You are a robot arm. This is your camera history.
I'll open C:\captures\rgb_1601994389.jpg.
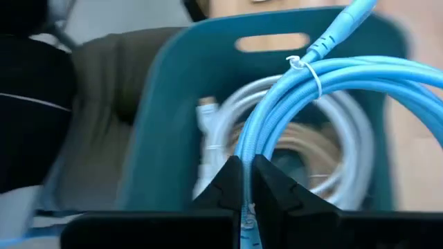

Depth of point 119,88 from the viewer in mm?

That's 434 mm.

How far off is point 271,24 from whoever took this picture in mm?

That's 184 mm.

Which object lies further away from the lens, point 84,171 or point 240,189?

Point 84,171 is the more distant one.

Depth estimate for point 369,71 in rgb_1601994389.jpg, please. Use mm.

Roughly 101 mm from the viewpoint.

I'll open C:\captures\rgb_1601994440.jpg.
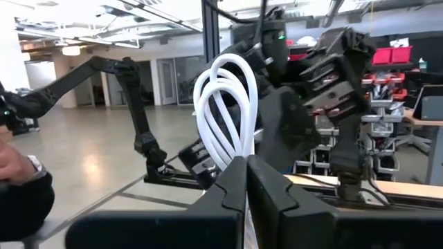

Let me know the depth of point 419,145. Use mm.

About 3219 mm.

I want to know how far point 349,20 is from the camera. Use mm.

4810 mm from the camera.

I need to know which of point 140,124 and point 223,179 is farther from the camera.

Point 140,124 is further.

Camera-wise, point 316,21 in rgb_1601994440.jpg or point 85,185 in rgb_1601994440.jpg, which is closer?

point 85,185 in rgb_1601994440.jpg

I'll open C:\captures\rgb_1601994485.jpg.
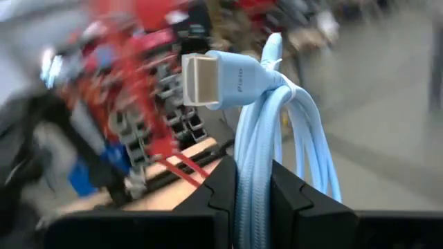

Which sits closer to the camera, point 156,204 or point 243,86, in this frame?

Point 243,86.

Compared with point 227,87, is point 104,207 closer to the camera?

no

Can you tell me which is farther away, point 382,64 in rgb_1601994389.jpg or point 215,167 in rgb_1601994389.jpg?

It's point 215,167 in rgb_1601994389.jpg.

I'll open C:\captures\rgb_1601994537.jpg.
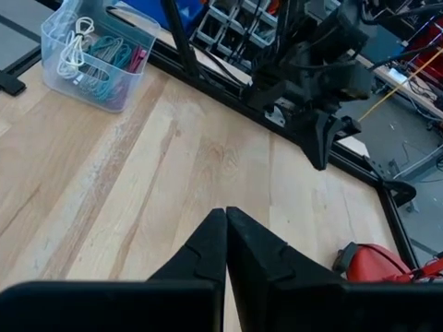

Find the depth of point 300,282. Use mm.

Approximately 58 mm.

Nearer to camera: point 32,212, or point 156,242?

Point 32,212, it seems.

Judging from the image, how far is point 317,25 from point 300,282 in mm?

Roughly 475 mm.

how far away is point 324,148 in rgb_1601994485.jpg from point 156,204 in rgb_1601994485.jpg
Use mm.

It's about 668 mm.

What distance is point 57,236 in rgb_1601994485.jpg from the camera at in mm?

It's about 36 mm away.

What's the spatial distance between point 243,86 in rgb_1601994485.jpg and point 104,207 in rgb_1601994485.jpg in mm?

roughly 798 mm

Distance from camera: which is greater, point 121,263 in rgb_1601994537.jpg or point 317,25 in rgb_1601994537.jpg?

The farther one is point 317,25 in rgb_1601994537.jpg.

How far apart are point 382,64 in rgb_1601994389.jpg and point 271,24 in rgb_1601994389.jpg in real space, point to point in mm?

About 106 mm, straight-line.

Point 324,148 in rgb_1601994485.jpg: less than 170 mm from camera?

yes

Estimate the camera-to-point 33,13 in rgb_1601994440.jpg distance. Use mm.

The camera is 4657 mm from point 33,13 in rgb_1601994440.jpg.

